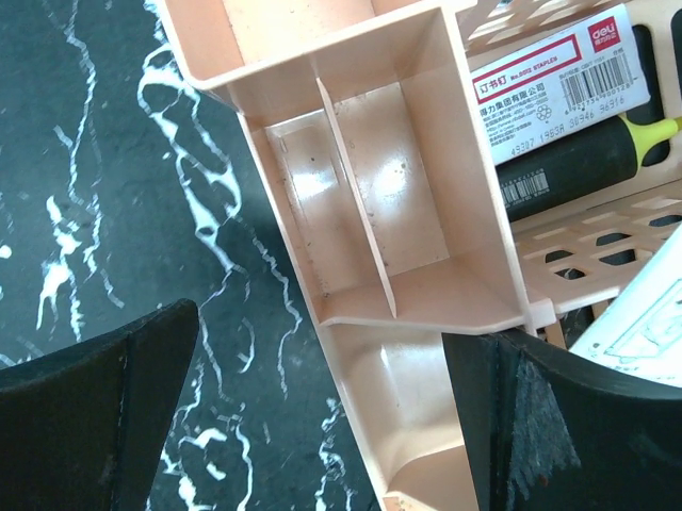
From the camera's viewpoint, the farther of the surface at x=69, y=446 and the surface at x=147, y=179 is the surface at x=147, y=179.
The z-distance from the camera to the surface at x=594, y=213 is 17.1 cm.
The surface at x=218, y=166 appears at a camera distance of 18.8 cm.
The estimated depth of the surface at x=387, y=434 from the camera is 18.4 cm.
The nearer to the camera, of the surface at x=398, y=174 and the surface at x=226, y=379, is the surface at x=398, y=174.
